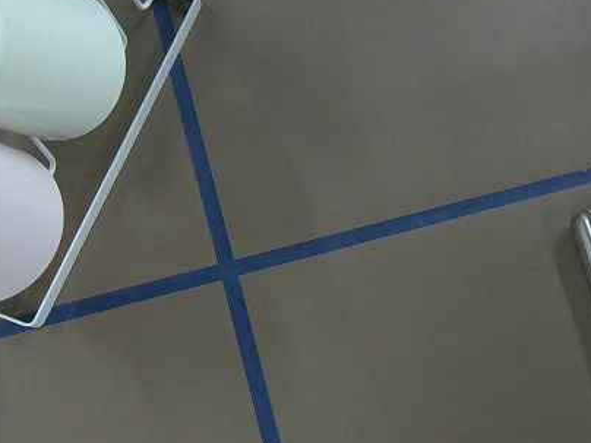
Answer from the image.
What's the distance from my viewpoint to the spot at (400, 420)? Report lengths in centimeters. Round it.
That's 39 cm.
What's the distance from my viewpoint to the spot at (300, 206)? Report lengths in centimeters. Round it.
That's 42 cm.
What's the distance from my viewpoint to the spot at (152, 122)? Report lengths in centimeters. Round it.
That's 43 cm.
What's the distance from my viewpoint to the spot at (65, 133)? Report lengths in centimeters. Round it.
That's 33 cm.
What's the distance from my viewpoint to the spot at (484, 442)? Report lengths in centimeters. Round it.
That's 39 cm.
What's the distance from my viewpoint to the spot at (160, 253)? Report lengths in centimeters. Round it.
That's 41 cm.
